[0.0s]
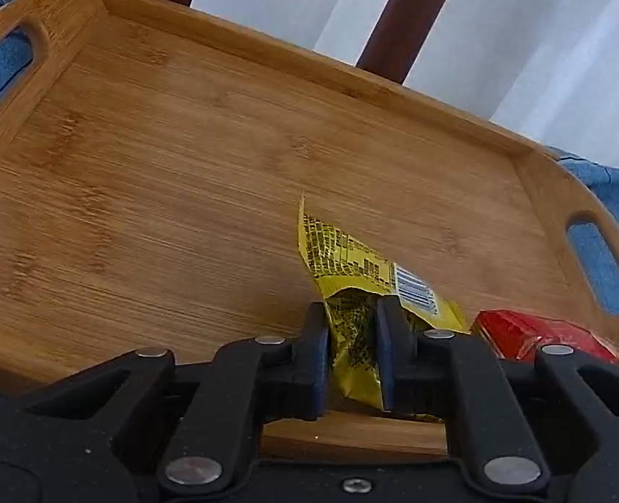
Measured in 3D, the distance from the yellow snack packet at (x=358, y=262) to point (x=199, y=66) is 0.183 metres.
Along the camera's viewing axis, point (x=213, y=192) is 0.224 metres out.
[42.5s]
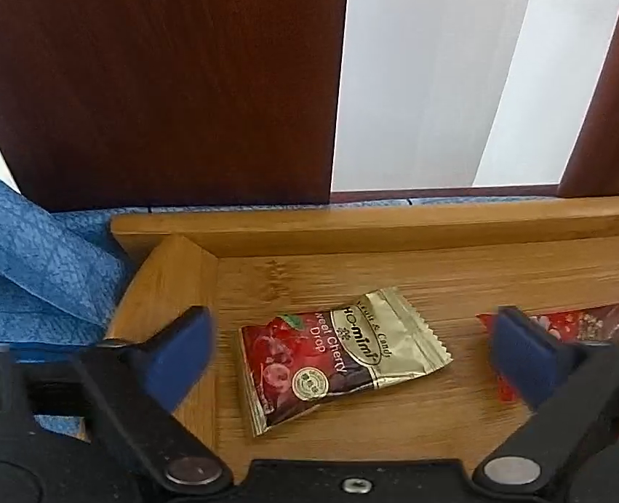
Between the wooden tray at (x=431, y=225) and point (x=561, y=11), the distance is 0.114 metres.
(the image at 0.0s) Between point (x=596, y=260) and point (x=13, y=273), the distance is 0.313 metres.
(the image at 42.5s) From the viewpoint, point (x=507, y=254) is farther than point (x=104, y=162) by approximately 0.031 metres.
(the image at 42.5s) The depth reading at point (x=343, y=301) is 0.206 metres.
